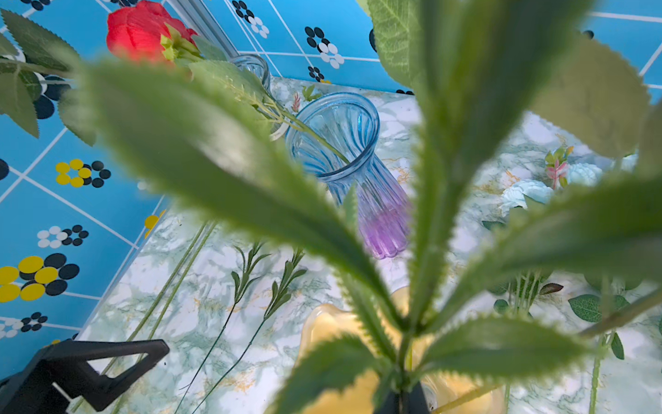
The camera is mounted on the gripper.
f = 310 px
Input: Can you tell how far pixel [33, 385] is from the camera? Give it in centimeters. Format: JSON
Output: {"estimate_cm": 28.4}
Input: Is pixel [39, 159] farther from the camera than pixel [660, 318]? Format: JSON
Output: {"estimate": true}
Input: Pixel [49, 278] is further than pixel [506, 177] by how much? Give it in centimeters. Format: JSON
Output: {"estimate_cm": 18.8}
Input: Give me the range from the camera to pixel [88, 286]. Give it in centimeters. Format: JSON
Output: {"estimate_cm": 67.7}
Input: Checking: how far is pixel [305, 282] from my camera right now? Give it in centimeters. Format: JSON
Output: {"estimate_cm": 49.2}
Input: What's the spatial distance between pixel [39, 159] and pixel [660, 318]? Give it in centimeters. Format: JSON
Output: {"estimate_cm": 90.8}
